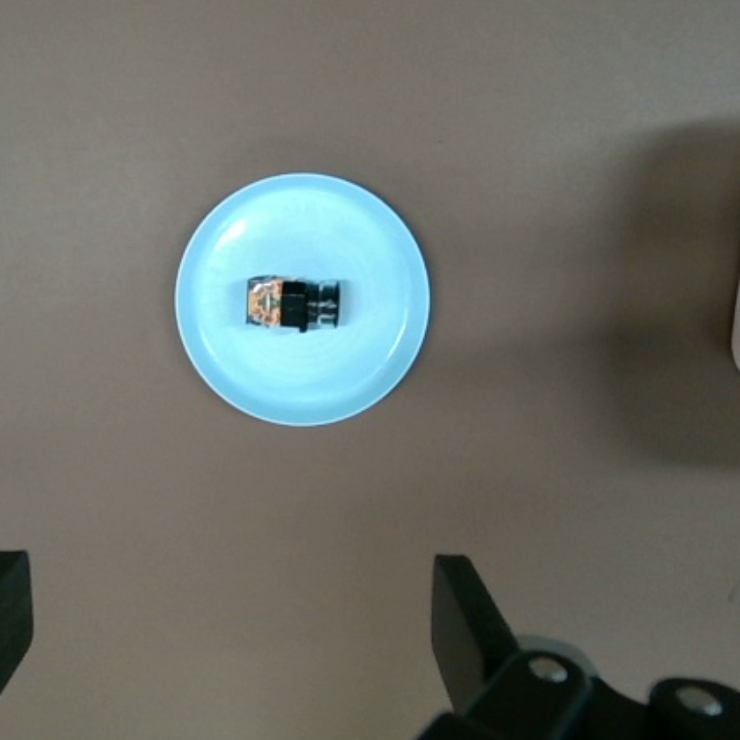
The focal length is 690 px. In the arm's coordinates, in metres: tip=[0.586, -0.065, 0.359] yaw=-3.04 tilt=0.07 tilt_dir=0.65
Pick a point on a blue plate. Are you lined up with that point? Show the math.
Blue plate: at (314, 228)
Where the gripper would land: (291, 355)
Offset right in the picture ≈ 0.019 m
Offset up in the picture ≈ 0.095 m
Picture right, in the arm's axes = (cos(yaw), sin(yaw)) = (cos(-3.04), sin(-3.04)) = (-0.995, -0.101)
Picture up, in the arm's axes = (-sin(yaw), cos(yaw)) = (0.101, -0.995)
Move = offset right × picture right + offset up × picture up = 0.019 × (-0.995, -0.101) + 0.095 × (0.101, -0.995) = (-0.009, -0.096) m
Goal = tip + move = (0.586, -0.065) + (-0.009, -0.096) = (0.577, -0.161) m
Distance to move = √((-0.009)² + (-0.096)²) = 0.096 m
Lined up (within 0.02 m)? 0.096 ≥ 0.02, so no
